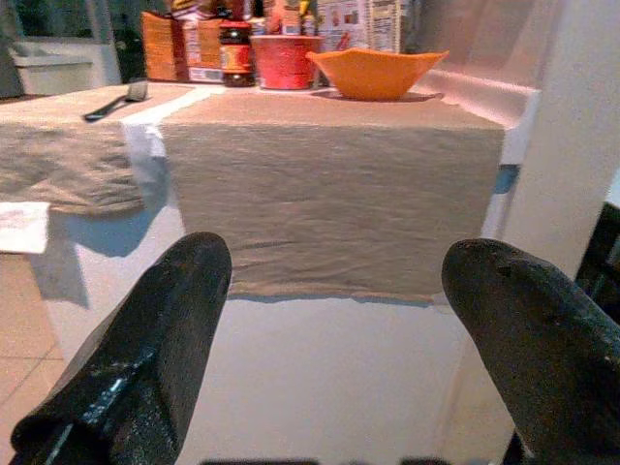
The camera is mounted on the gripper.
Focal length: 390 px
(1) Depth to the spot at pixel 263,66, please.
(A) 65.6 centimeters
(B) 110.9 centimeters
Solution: (A)
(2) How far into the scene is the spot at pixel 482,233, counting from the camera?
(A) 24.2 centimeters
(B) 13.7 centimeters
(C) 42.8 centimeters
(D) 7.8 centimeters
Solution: (C)
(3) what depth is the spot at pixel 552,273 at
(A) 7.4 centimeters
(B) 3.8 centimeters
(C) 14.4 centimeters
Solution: (A)
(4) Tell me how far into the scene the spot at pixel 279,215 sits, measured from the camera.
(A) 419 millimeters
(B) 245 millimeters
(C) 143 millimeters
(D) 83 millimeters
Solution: (A)
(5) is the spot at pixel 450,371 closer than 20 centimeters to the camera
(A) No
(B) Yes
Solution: (A)
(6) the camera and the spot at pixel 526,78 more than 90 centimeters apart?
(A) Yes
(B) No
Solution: (B)
